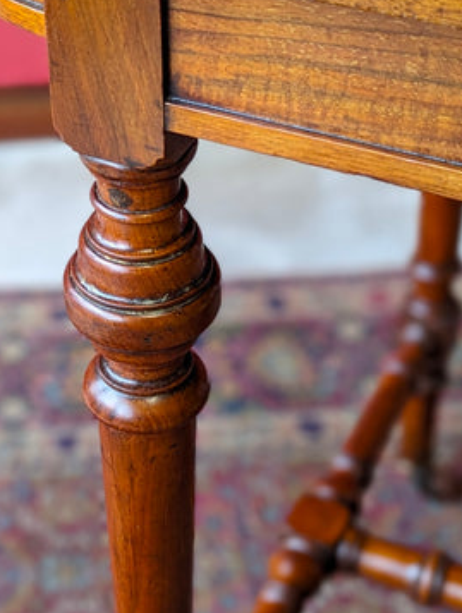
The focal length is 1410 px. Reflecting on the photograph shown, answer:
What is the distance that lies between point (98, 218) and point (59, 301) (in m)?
1.02

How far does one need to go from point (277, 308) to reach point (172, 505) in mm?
915

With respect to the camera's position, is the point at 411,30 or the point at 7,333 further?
the point at 7,333

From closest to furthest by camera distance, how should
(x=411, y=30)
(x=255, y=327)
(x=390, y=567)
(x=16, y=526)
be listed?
(x=411, y=30), (x=390, y=567), (x=16, y=526), (x=255, y=327)

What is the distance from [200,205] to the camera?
181 centimetres

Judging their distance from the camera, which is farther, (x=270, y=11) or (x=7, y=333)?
(x=7, y=333)

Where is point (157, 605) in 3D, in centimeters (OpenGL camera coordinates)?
(-4, -16, -77)

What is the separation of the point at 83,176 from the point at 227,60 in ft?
4.41

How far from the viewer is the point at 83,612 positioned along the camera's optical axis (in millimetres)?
1269

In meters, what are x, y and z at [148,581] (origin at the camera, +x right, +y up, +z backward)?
(-0.04, -0.15, -0.76)

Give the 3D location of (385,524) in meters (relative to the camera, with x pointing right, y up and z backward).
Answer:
(0.15, -0.21, -1.37)

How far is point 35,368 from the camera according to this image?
60.4 inches

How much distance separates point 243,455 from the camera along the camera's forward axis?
143 centimetres

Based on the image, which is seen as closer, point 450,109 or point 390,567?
point 450,109

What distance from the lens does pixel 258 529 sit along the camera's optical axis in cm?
135

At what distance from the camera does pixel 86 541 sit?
1.33 m

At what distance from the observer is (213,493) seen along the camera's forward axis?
1387 mm

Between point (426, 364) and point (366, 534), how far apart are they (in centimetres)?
22

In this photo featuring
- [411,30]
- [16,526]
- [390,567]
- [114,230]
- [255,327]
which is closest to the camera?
[411,30]

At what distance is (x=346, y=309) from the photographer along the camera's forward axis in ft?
5.34

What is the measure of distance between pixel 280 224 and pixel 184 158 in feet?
3.86

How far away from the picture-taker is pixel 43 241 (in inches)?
68.5

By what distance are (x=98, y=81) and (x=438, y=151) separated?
14cm
